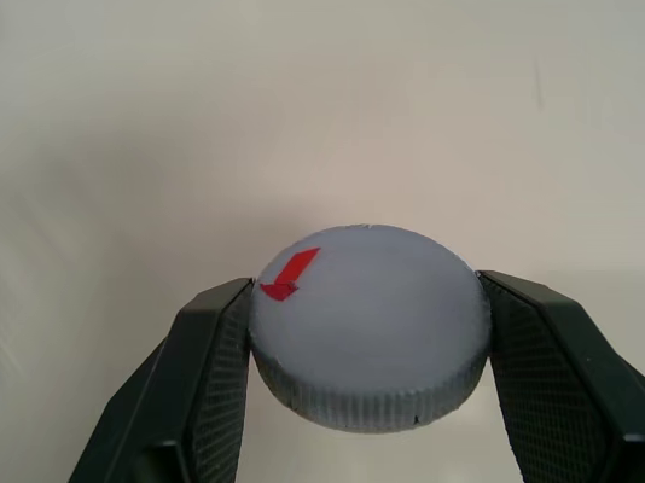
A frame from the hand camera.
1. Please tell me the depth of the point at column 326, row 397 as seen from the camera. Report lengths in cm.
Depth: 7.8 cm.
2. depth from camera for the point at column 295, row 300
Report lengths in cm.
The camera is 9.3 cm from the point at column 295, row 300.
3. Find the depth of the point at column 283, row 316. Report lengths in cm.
Somewhere near 9.0 cm.
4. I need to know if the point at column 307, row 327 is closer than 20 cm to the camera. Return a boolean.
true
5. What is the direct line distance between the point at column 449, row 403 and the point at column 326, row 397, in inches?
Around 0.8 in.
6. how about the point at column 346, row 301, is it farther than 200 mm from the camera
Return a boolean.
false
